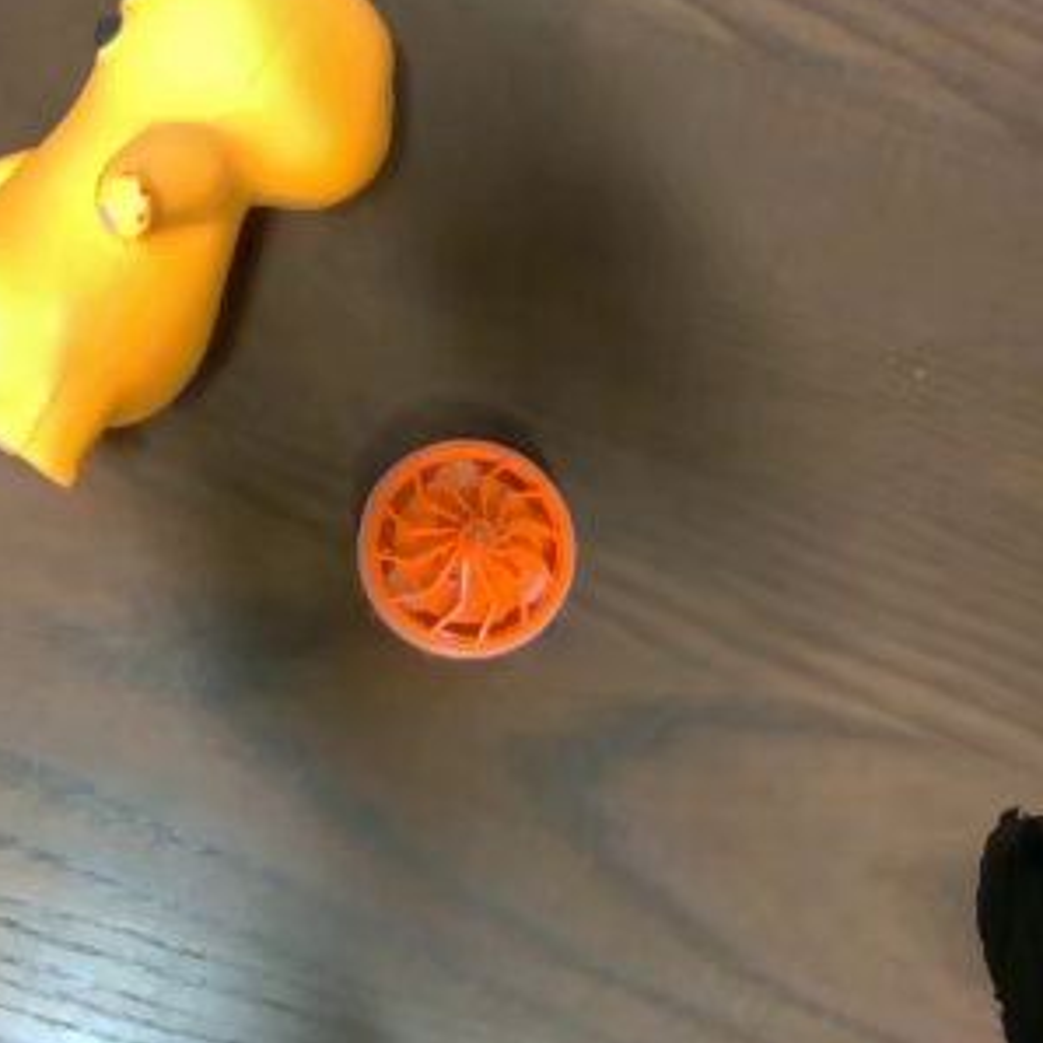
From the image, the width of the orange disc is estimated at 2 in.
Checking the orange disc against the orange toy at pixel (x=47, y=313), the one with less depth is the orange toy.
